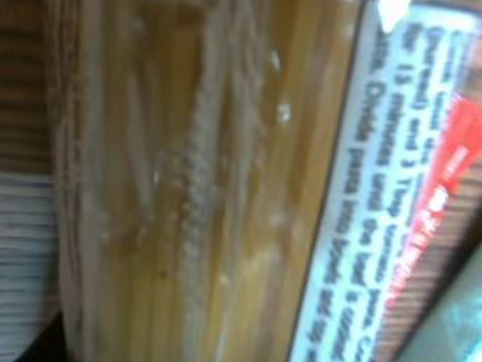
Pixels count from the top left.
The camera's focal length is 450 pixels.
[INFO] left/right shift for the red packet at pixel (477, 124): 9 cm to the right
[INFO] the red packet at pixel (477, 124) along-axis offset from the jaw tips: 6 cm
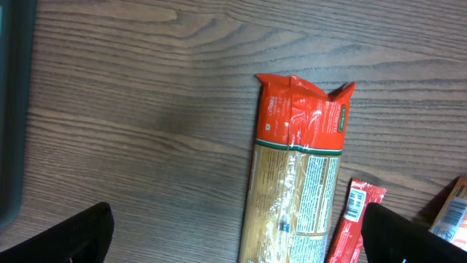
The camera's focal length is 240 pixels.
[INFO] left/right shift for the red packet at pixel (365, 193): 14 cm to the right
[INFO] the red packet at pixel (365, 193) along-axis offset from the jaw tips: 12 cm
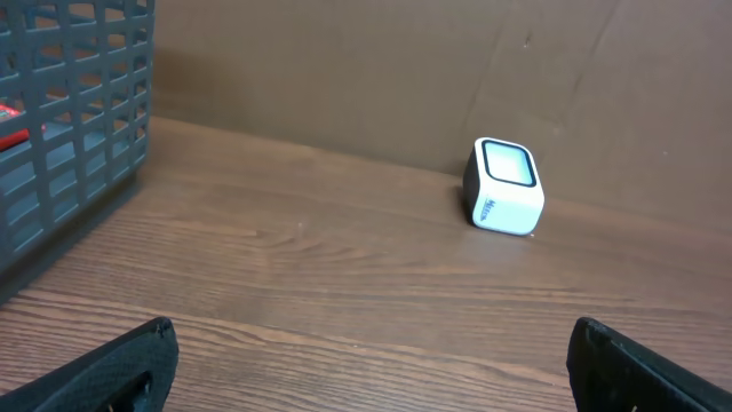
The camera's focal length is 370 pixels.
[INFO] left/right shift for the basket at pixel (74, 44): 20 cm to the left
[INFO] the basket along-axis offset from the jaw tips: 20 cm
